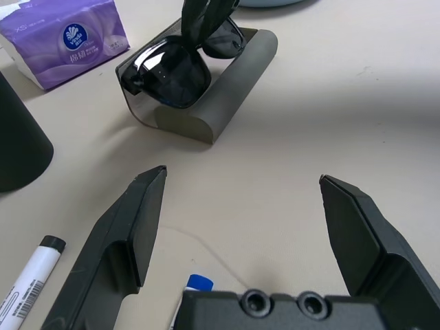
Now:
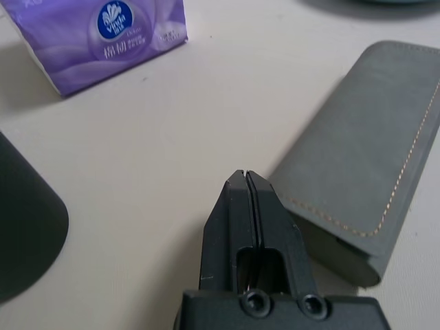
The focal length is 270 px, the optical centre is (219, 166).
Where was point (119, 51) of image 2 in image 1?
[81, 57]
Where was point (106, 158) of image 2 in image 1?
[76, 119]
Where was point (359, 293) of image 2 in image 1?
[219, 157]
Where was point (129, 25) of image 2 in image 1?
[85, 39]
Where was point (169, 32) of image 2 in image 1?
[115, 43]
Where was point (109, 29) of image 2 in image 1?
[72, 43]
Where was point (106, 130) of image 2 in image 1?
[75, 105]
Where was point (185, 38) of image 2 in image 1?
[128, 46]
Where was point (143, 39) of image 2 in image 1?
[96, 48]
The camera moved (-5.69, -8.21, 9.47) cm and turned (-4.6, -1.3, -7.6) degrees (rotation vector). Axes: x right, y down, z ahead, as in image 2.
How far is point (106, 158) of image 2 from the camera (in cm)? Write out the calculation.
Same point in image 1: (76, 119)
Lens distortion: small
Without the rotation = (76, 119) rotated by (4.6, 1.3, 7.6) degrees = (90, 79)
Shift in y = 79 − 158 = -79 px
Pixels from centre = 79 − 166 = -87 px
Depth = (focal length × move down − pixels from centre × move ahead) ÷ shift = (270 × (-8.21) − (-87) × 9.47) ÷ (-79) = (-2216.7 − (-823.89)) ÷ (-79) = -1392.81 ÷ (-79) = 17.6 cm
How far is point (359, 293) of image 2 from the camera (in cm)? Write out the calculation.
Same point in image 1: (219, 157)
Lens distortion: small
Without the rotation = (219, 157) rotated by (4.6, 1.3, 7.6) degrees = (228, 136)
Shift in y = 136 − 293 = -157 px
Pixels from centre = 136 − 166 = -30 px
Depth = (focal length × move down − pixels from centre × move ahead) ÷ shift = (270 × (-8.21) − (-30) × 9.47) ÷ (-157) = (-2216.7 − (-284.1)) ÷ (-157) = -1932.6 ÷ (-157) = 12.3 cm
